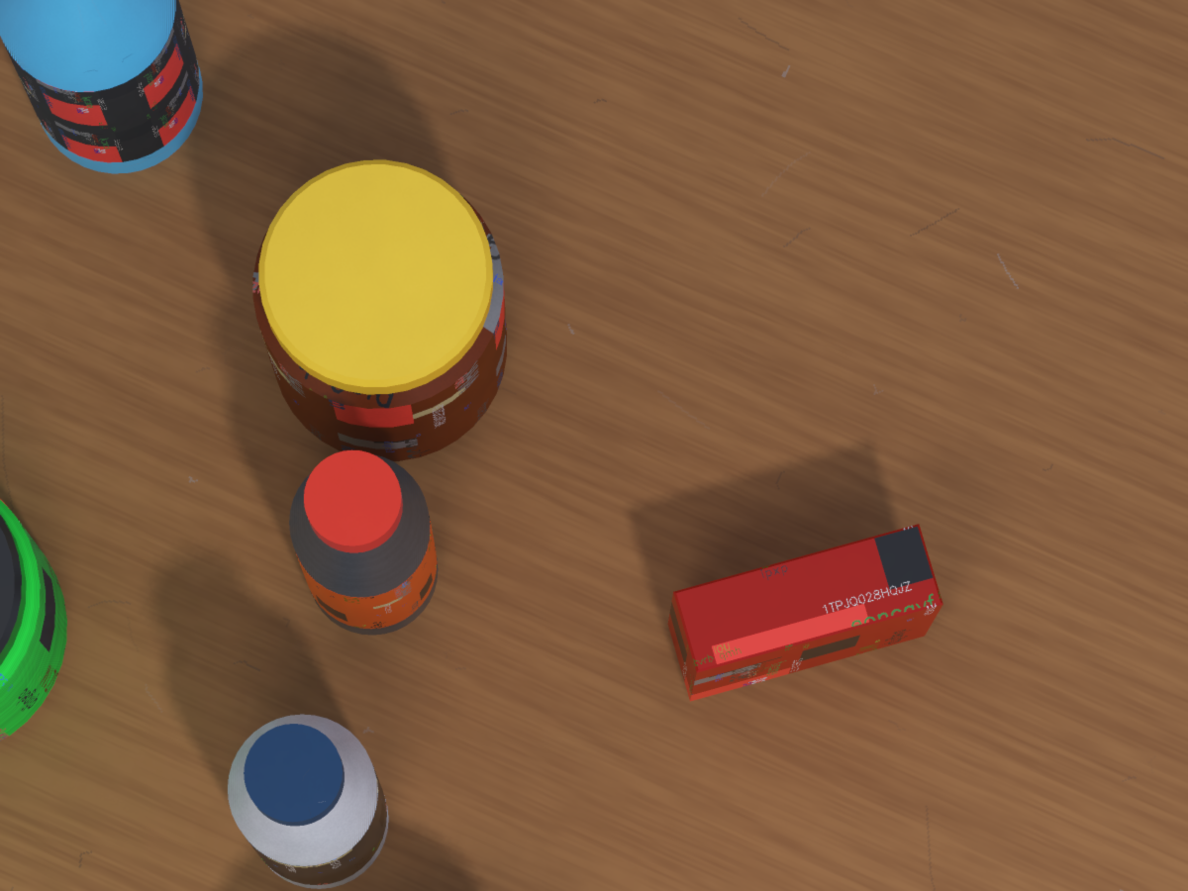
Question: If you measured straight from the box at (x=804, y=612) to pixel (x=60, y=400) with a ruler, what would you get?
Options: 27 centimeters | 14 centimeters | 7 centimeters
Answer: 27 centimeters

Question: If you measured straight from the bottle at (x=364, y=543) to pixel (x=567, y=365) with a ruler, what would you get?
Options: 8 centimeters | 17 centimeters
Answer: 17 centimeters

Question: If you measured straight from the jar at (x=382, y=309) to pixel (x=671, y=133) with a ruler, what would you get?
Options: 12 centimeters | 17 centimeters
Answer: 17 centimeters

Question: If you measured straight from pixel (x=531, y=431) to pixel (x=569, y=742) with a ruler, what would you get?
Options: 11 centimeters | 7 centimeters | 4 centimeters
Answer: 11 centimeters

